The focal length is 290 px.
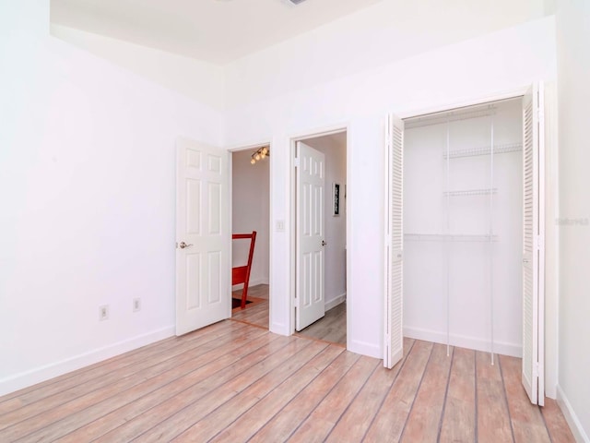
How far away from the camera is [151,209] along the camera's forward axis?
2918 millimetres

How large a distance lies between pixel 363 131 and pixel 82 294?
9.10 feet

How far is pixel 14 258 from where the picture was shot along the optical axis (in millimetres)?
2051

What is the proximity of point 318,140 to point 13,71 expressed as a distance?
301cm

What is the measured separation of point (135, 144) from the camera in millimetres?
2803

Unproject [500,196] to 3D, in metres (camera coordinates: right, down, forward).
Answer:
(1.86, -0.23, 2.66)

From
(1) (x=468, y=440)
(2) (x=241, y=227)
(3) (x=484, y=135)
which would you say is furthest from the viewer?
(2) (x=241, y=227)

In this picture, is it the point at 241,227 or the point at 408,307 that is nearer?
the point at 408,307

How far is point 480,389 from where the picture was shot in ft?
6.82

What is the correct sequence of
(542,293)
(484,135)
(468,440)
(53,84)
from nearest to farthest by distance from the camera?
1. (468,440)
2. (542,293)
3. (53,84)
4. (484,135)

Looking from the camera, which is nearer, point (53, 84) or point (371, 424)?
point (371, 424)

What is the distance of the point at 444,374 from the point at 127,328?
276 centimetres

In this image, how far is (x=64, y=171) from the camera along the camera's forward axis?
7.57 ft

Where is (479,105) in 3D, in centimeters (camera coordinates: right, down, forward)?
(144, -90, 228)

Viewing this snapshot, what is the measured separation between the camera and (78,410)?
1850 millimetres

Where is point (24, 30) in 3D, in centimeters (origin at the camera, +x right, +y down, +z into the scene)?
(-193, -136, 209)

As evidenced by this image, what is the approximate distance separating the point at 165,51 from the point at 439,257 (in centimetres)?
352

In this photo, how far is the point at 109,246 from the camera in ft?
8.46

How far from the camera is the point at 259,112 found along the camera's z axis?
3352mm

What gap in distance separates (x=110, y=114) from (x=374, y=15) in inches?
99.4

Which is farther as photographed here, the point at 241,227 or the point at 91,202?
the point at 241,227

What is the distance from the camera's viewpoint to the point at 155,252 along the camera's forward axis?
2.95 meters

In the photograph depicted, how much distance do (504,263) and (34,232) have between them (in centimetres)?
383
